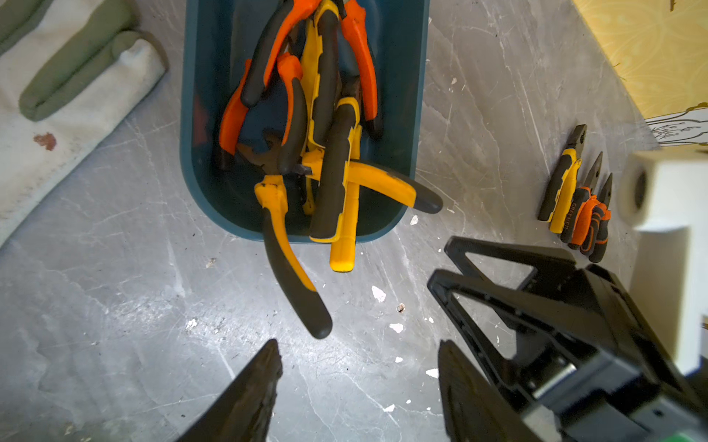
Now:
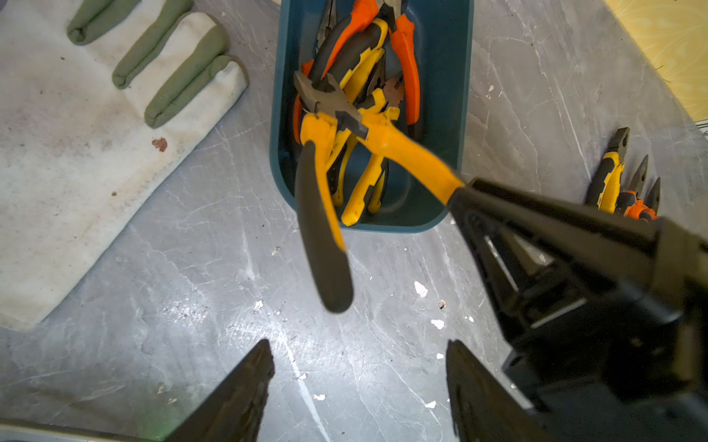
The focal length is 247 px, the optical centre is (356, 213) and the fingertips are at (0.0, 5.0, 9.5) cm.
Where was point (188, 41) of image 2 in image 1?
[77, 11]
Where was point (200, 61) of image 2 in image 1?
[96, 37]
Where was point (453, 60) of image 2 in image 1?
[408, 50]
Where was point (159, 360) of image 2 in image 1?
[65, 397]
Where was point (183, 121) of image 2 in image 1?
[78, 112]
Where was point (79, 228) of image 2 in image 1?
out of view
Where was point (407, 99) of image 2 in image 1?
[364, 93]
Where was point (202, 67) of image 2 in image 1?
[98, 45]
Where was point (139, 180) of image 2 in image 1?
[18, 186]
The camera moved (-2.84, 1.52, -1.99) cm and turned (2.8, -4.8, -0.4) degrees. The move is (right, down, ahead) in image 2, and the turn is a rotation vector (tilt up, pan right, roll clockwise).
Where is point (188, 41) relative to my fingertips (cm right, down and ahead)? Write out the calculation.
Same point in image 1: (77, 11)
Lens distortion: small
With the camera's turn undone = (77, 11) rotated by (-2.8, 4.8, 0.4) degrees = (130, 44)
Parallax in x = 130 - 188 = -58 px
Pixels from centre = 130 - 356 = -226 px
Depth = (focal length * move right - pixels from centre * move ahead) / parallax = (247 * (-2.84) - (-226) * (-1.99)) / (-58) = (-701.48 - 449.74) / (-58) = -1151.22 / (-58) = 19.8 cm
Right of the camera: about -13.5 cm
Down from the camera: about -13.0 cm
Offset = (right, down, depth) - fingertips = (-13.5, -13.0, 19.8) - (0.0, 5.0, 9.5) = (-13.5, -18.0, 10.3) cm
Between the fingers? no
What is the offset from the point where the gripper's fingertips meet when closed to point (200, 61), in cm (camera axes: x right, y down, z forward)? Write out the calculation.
Same point in image 1: (96, 37)
Lens distortion: small
With the camera's turn undone = (96, 37) rotated by (-2.8, 4.8, 0.4) degrees = (144, 65)
Parallax in x = 144 - 200 = -56 px
Pixels from centre = 144 - 356 = -212 px
Depth = (focal length * move right - pixels from centre * move ahead) / parallax = (247 * (-2.84) - (-212) * (-1.99)) / (-56) = (-701.48 - 421.88) / (-56) = -1123.36 / (-56) = 20.1 cm
Right of the camera: about -12.7 cm
Down from the camera: about -11.7 cm
Offset = (right, down, depth) - fingertips = (-12.7, -11.7, 20.1) - (0.0, 5.0, 9.5) = (-12.7, -16.7, 10.6) cm
Between the fingers? no
